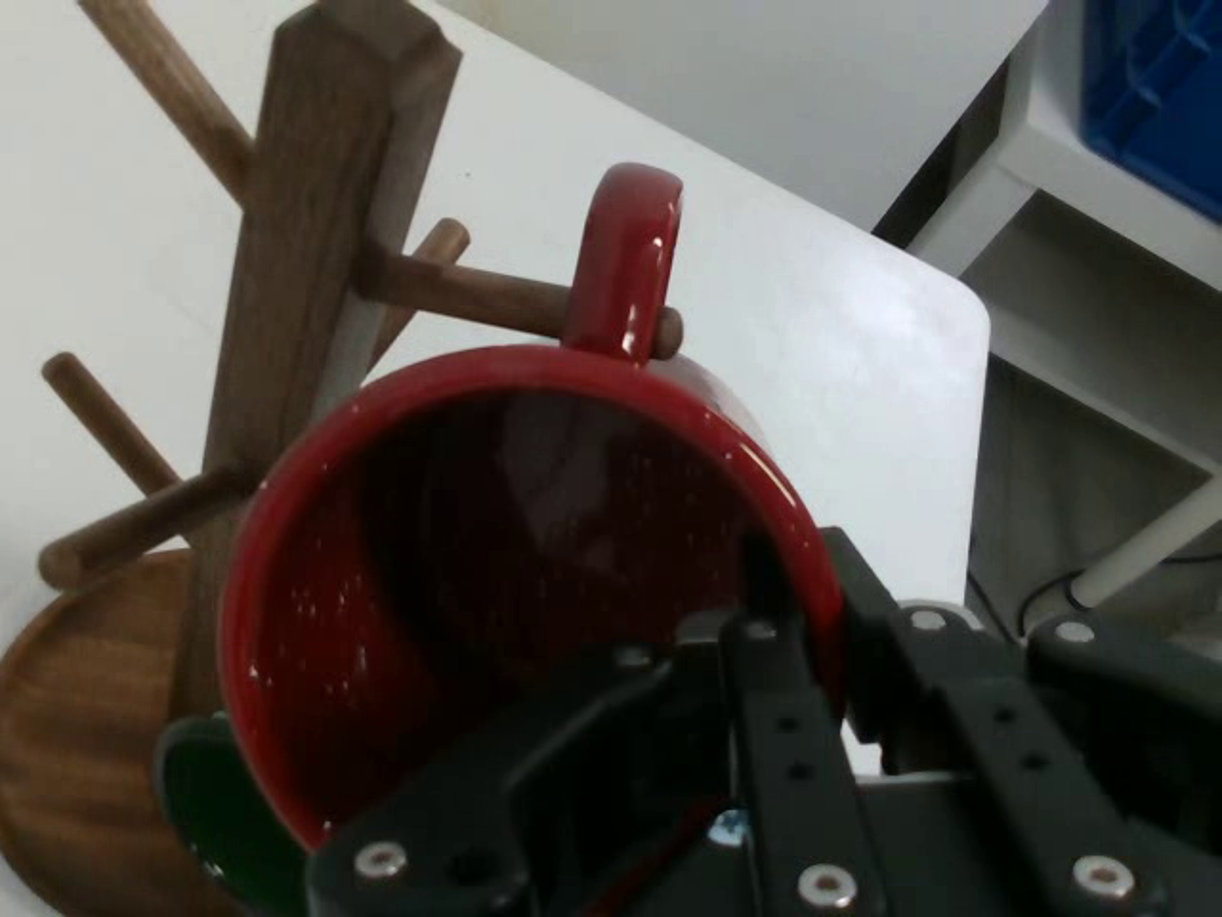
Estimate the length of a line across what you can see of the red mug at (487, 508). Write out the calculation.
True size ≈ 8.2 cm
Endpoints: (226, 595), (735, 426)
Apparent size = sqrt((735 - 226)^2 + (595 - 426)^2) = 536 px
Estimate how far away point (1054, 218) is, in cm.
145.6
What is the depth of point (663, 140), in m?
0.698
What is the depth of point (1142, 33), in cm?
106.9
